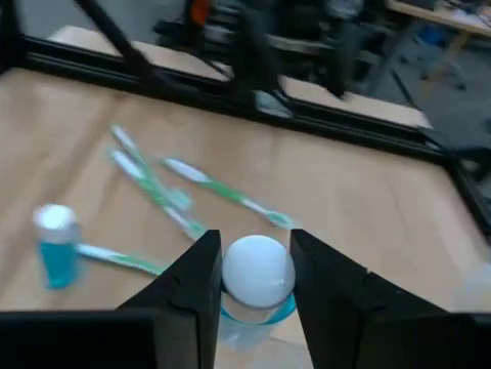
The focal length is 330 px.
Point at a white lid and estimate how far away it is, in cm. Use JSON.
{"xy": [258, 276], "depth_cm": 9.4}
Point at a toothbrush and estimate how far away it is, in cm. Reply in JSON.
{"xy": [176, 165], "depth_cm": 42.1}
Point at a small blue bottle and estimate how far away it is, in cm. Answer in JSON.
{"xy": [55, 223], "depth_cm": 23.5}
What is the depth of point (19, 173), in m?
0.369
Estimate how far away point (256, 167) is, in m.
0.457
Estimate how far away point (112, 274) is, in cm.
31.0
